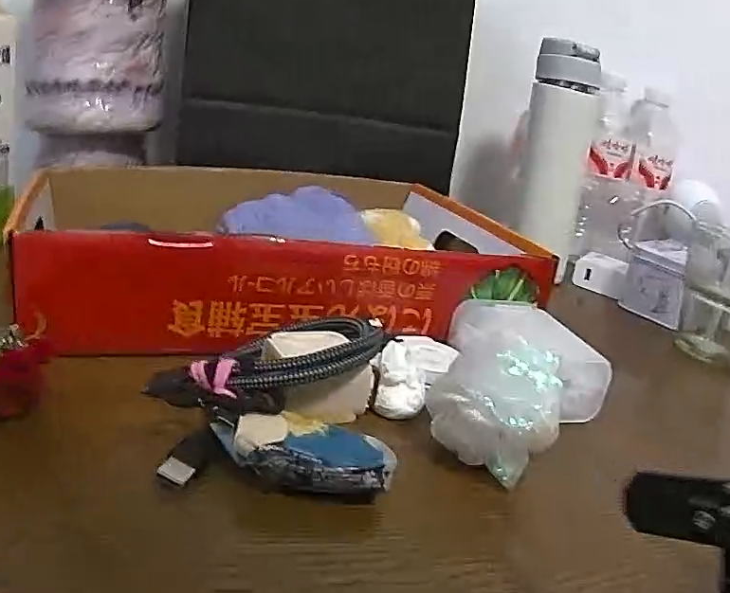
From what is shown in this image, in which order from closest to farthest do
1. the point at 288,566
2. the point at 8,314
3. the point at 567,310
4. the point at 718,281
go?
the point at 288,566 < the point at 8,314 < the point at 718,281 < the point at 567,310

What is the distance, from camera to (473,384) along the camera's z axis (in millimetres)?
313

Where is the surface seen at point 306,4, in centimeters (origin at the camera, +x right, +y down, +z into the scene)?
(-4.4, -26.4, 59.8)

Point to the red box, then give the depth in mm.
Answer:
(268,293), 381 mm

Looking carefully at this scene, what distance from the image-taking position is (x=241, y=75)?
60.3cm

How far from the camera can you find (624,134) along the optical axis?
0.773 metres

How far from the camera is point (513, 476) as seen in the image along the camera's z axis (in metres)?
0.304

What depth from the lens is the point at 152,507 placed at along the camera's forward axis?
0.251m

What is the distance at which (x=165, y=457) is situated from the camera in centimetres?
28.6

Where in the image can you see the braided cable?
[301,368]

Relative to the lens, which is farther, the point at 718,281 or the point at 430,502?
the point at 718,281

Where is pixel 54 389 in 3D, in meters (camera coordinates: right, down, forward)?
(-0.152, 0.043, 0.323)

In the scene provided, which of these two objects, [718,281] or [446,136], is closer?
[718,281]

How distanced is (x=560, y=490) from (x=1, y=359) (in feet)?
0.847

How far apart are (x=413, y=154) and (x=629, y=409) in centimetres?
32.6

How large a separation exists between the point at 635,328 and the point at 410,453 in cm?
35.8

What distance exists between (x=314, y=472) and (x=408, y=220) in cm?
30.3

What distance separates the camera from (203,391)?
0.312 meters

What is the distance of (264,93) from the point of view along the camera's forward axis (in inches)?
24.11
